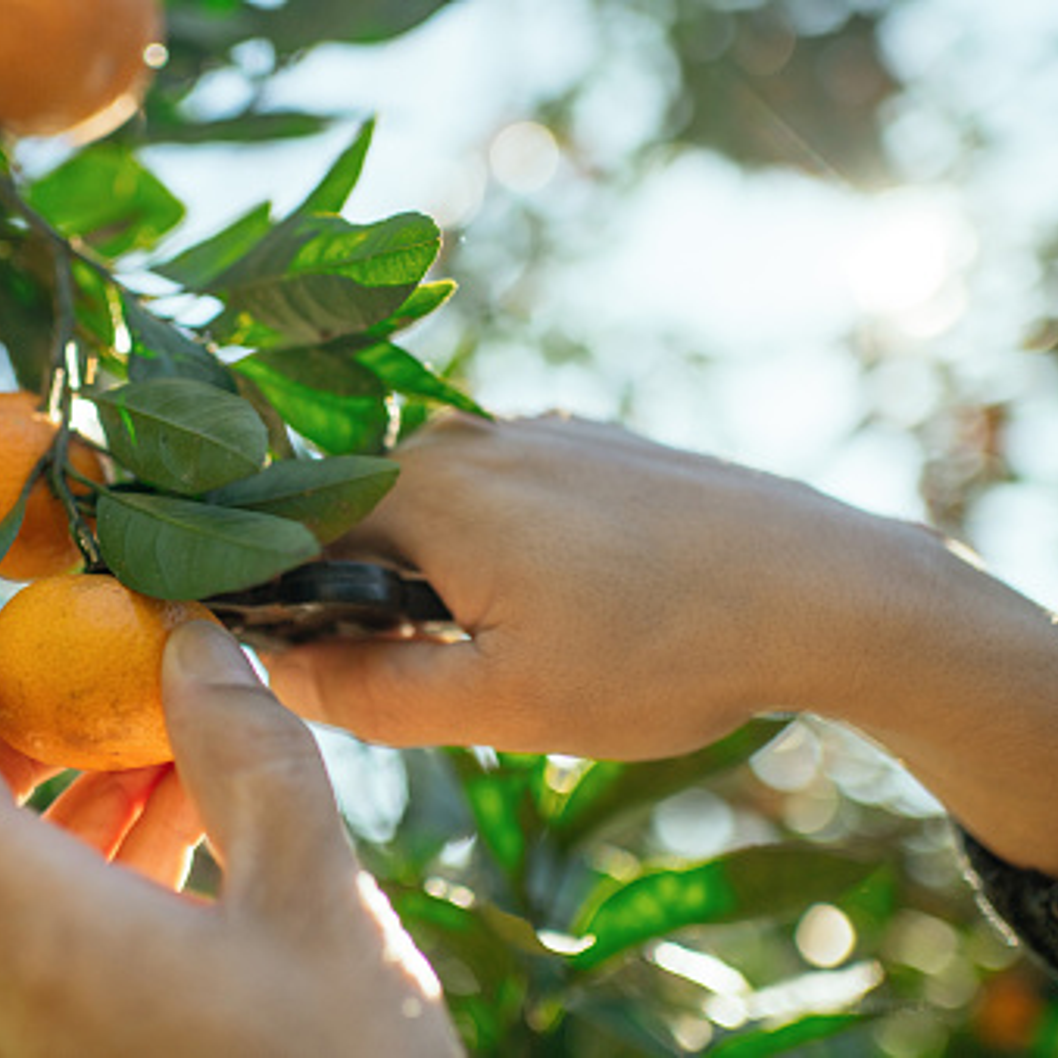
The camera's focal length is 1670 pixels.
Query: What distance separates the pruning shears from the camera (inches)?
Result: 19.6 in
